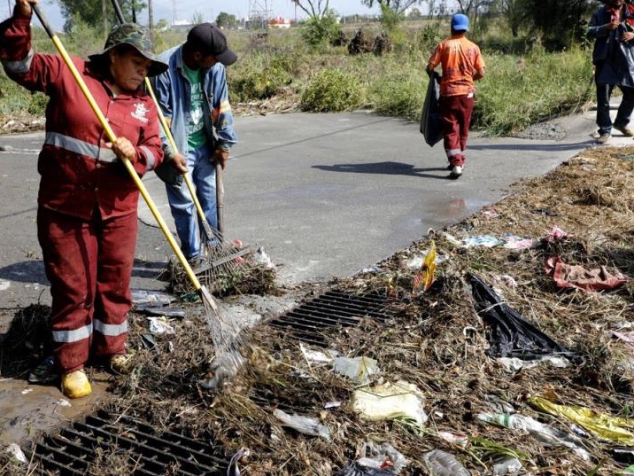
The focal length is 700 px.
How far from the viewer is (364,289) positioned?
191 inches

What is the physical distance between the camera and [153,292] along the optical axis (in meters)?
4.93

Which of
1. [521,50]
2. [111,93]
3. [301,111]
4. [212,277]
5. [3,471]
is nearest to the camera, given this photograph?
[3,471]

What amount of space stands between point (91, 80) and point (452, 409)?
7.57ft

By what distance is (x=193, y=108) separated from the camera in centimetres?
490

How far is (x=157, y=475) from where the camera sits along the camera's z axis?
280cm

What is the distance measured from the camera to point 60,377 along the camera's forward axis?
355 cm

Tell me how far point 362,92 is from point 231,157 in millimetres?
6148

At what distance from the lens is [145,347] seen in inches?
155

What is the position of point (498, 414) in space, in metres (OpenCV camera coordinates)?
(0.83, 0.81, 3.19)

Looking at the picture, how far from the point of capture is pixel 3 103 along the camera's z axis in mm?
15800

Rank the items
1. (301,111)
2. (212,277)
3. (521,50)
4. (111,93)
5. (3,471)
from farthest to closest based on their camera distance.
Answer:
(521,50) > (301,111) > (212,277) > (111,93) > (3,471)

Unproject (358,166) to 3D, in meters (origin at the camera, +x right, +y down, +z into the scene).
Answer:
(0.55, -0.97, 9.37)

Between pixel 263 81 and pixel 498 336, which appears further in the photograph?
pixel 263 81

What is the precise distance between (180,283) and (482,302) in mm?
2071

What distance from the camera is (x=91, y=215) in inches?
133

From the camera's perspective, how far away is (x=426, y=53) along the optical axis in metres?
19.3

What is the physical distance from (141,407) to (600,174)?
6.26 meters

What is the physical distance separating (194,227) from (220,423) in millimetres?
2138

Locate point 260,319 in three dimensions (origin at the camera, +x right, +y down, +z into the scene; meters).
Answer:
(-0.35, 0.51, 4.40)

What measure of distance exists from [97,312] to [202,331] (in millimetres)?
672

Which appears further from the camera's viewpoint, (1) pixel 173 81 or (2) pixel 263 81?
(2) pixel 263 81

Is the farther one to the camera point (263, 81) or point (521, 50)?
point (521, 50)
